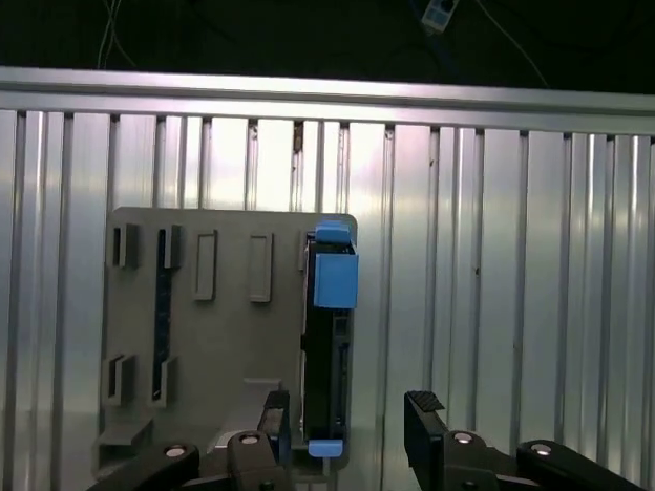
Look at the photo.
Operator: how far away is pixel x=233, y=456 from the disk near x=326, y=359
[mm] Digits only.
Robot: 104
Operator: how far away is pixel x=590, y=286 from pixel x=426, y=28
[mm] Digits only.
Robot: 1068
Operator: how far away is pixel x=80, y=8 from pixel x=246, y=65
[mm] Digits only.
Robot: 510
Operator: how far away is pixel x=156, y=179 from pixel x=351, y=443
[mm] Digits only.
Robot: 285
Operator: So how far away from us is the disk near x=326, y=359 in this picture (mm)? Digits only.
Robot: 206
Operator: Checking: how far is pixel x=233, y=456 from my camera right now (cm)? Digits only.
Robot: 10.4
